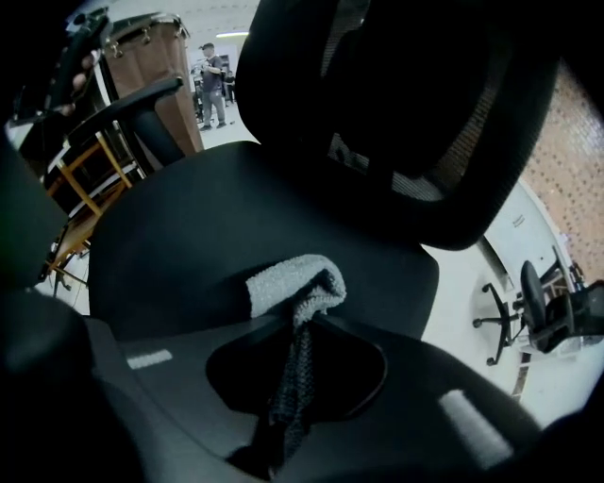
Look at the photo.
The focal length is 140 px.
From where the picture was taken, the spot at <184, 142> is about 19 inches away.
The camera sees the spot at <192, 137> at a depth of 20 inches.
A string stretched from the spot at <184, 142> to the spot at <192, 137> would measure 2 inches.
